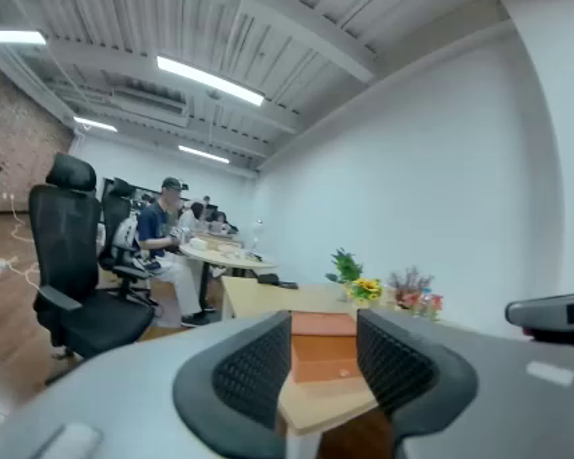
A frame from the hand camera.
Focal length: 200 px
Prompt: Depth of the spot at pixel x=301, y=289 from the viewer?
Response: It's roughly 1.25 m from the lens.

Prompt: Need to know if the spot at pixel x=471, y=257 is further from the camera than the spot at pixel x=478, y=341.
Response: yep

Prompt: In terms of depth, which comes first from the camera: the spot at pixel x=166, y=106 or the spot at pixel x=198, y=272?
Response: That would be the spot at pixel x=198, y=272.

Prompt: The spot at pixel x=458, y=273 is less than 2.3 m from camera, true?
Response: yep

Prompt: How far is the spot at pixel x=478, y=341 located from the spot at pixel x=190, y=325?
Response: Somewhere around 2.25 m.

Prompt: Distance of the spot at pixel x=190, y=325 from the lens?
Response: Roughly 1.85 m.

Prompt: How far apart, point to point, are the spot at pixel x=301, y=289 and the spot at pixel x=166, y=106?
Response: Estimated: 4.28 m.

